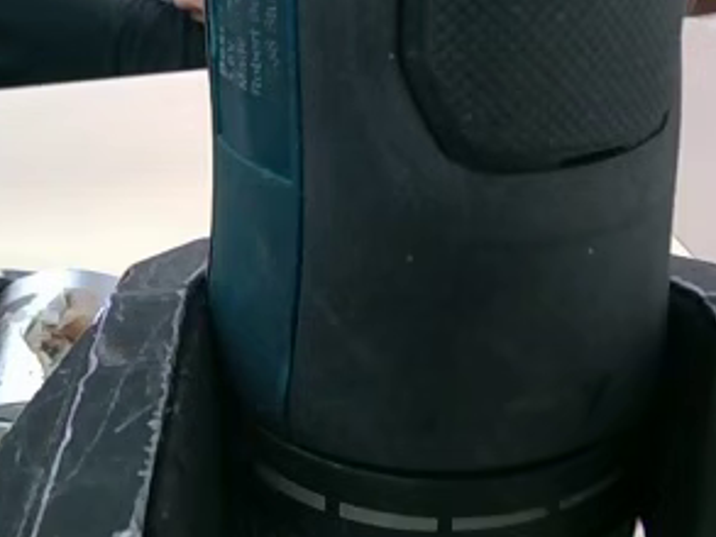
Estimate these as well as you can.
How far is the spot at (419, 367) from me, looking through this camera?

I'd estimate 7 cm.

How far is the spot at (651, 23) from me, looking through this camera?

I'd estimate 6 cm.

How far is the spot at (504, 526) from me, looking through this camera?

I'd estimate 7 cm.

